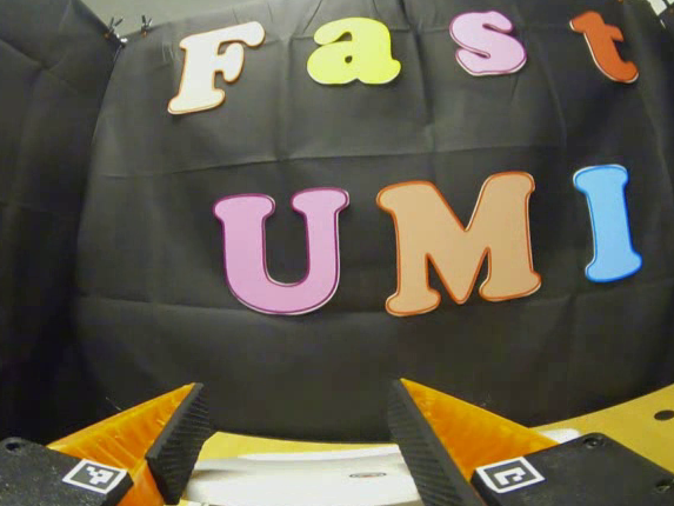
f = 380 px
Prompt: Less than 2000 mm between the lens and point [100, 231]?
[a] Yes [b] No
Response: a

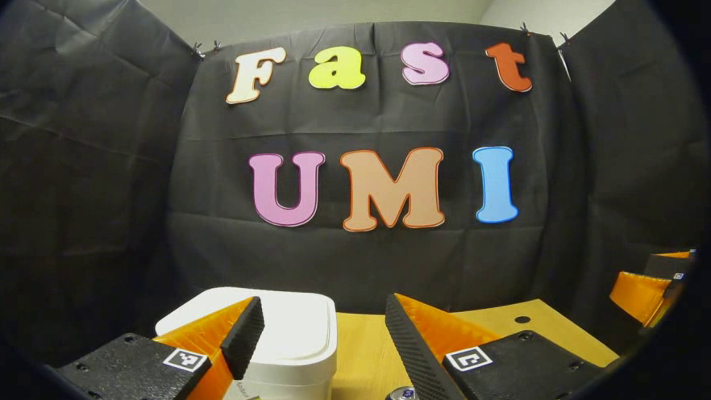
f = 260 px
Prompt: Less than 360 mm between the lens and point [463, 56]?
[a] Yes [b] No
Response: b

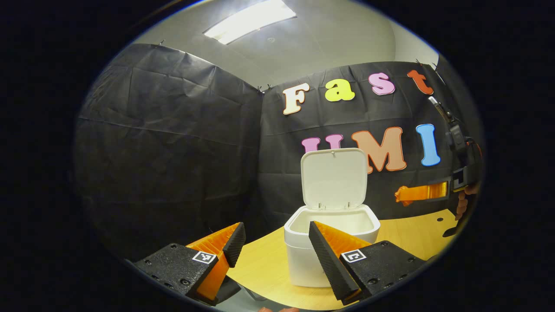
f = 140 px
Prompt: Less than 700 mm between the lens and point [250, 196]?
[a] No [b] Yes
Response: a

